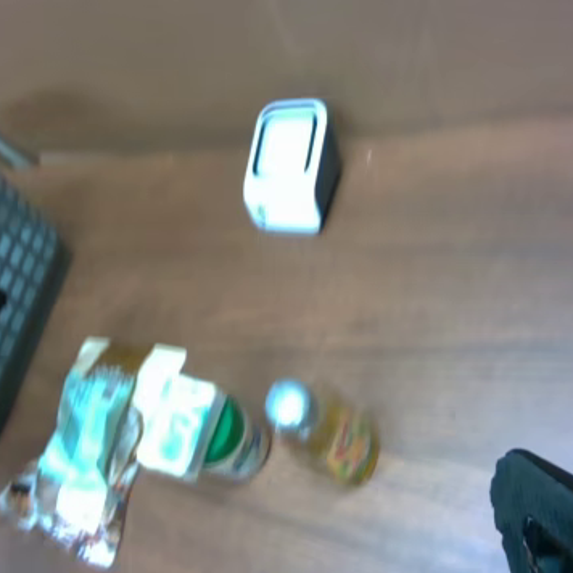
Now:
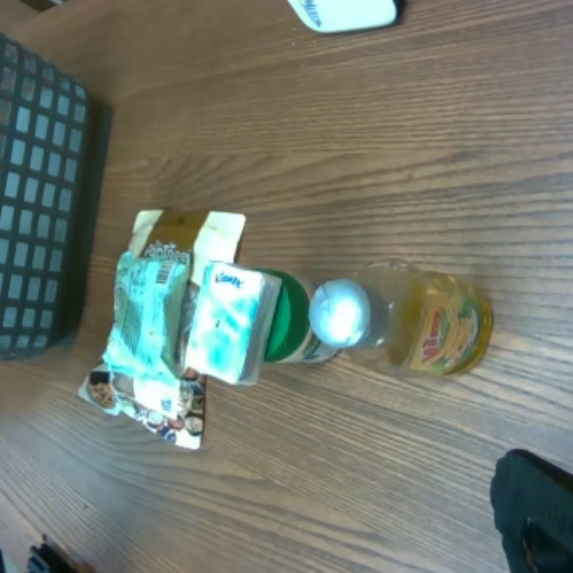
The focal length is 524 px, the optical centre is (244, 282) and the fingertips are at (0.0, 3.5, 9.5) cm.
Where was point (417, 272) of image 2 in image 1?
[334, 390]
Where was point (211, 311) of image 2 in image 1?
[168, 412]
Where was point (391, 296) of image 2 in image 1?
[320, 397]
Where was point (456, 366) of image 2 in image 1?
[354, 475]
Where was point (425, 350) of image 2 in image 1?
[337, 449]
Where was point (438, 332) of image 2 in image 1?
[346, 437]
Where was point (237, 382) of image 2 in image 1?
[183, 474]
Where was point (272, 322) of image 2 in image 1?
[216, 428]
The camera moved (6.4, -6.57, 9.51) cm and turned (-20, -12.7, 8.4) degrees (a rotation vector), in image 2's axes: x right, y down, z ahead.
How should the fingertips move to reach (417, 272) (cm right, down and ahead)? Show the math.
Same point in image 1: (334, 390)
Lens distortion: small
With the camera's turn undone = (334, 390) rotated by (20, 12.7, -8.4) degrees = (462, 182)
Parallax in y = 182 − 272 = -90 px
Pixels from centre = 182 − 282 = -100 px
Depth = (focal length × move down − pixels from centre × move ahead) / parallax = (524 × (-6.57) − (-100) × 9.51) / (-90) = (-3442.68 − (-951)) / (-90) = -2491.68 / (-90) = 27.7 cm
Right of the camera = (x − centre x) × depth / focal length = (417 − 244) × 27.7 / 524 = 9.1 cm
Down from the camera = (y − centre y) × depth / focal length = (272 − 282) × 27.7 / 524 = -0.5 cm
From the fingertips = (right, down, depth) − fingertips = (9.1, -0.5, 27.7) − (0.0, 3.5, 9.5) = (9.1, -4.0, 18.2) cm
Would the fingertips close on that exact spot? no
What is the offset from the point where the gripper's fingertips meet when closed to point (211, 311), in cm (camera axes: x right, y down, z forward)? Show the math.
Same point in image 1: (168, 412)
Lens distortion: small
With the camera's turn undone = (168, 412) rotated by (20, 12.7, -8.4) degrees = (292, 227)
Parallax in y = 227 − 311 = -84 px
Pixels from centre = 227 − 282 = -55 px
Depth = (focal length × move down − pixels from centre × move ahead) / parallax = (524 × (-6.57) − (-55) × 9.51) / (-84) = (-3442.68 − (-523.05)) / (-84) = -2919.63 / (-84) = 34.8 cm
Right of the camera = (x − centre x) × depth / focal length = (211 − 244) × 34.8 / 524 = -2.2 cm
Down from the camera = (y − centre y) × depth / focal length = (311 − 282) × 34.8 / 524 = 1.9 cm
From the fingertips = (right, down, depth) − fingertips = (-2.2, 1.9, 34.8) − (0.0, 3.5, 9.5) = (-2.2, -1.6, 25.3) cm
Would the fingertips close on that exact spot? no
